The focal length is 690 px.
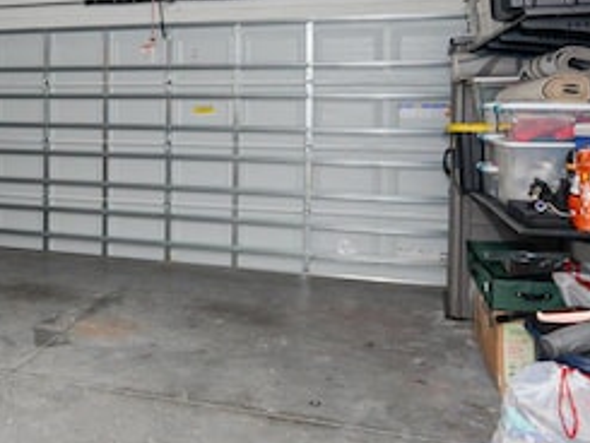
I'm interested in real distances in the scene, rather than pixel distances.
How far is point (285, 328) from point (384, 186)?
1.98 meters

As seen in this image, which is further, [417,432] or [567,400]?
[417,432]

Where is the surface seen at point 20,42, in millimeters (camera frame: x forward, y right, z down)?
(6266, -2663, -1756)

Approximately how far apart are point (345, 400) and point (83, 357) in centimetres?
134

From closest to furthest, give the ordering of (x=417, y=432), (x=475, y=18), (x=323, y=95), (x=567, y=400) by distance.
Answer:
1. (x=567, y=400)
2. (x=417, y=432)
3. (x=475, y=18)
4. (x=323, y=95)

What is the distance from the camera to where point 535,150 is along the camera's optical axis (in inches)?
133

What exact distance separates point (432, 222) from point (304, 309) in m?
1.58

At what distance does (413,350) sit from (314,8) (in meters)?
3.07

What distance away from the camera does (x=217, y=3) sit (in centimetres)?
605

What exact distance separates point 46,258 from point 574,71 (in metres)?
4.47

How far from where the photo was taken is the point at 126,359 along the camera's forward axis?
3.67 metres

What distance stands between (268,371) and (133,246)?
3.03 metres

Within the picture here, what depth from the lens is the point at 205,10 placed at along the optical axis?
6.07m

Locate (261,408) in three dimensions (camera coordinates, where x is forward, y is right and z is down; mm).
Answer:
(3247, -179, 819)

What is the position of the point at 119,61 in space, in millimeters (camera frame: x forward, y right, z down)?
(6188, -1625, -1493)

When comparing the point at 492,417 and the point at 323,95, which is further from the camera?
the point at 323,95

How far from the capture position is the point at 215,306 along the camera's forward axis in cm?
488

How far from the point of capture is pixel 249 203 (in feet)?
20.4

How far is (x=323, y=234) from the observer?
6187 millimetres

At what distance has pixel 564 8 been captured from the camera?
9.49 ft

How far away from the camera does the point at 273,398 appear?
3366 mm

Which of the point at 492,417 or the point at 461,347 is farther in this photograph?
the point at 461,347

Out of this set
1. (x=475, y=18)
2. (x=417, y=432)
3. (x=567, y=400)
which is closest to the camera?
(x=567, y=400)
